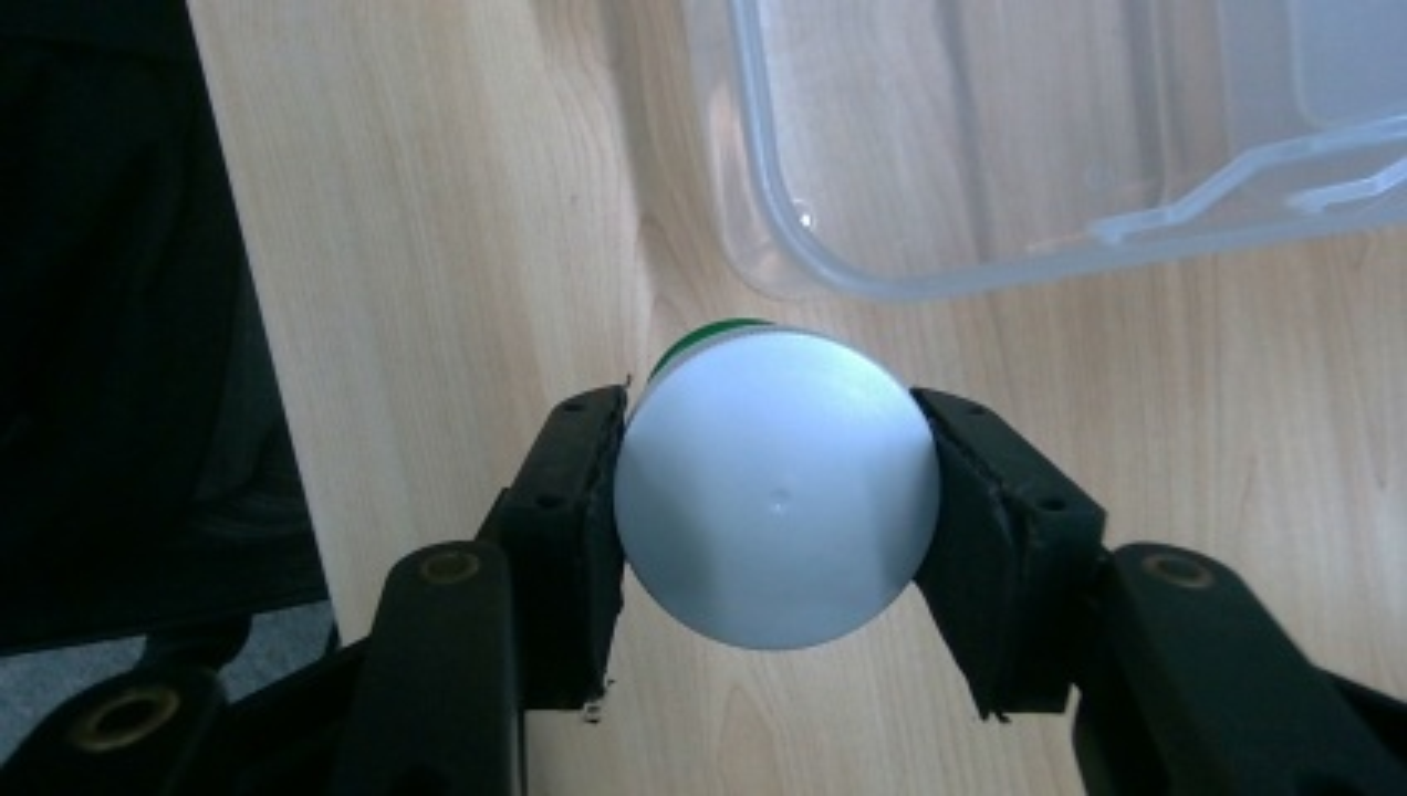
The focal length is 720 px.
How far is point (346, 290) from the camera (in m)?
0.247
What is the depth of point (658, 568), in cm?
8.5
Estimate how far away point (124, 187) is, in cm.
28.9
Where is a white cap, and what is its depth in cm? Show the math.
Position in the image: (778, 459)
Endpoints: (624, 439), (926, 540)
Size in pixels = sqrt((926 - 624)^2 + (540 - 439)^2) = 318 px
Real size ≈ 3.8 cm
Distance = focal length * real size / size in pixels = 720 * 3.8 / 318 = 8.6 cm
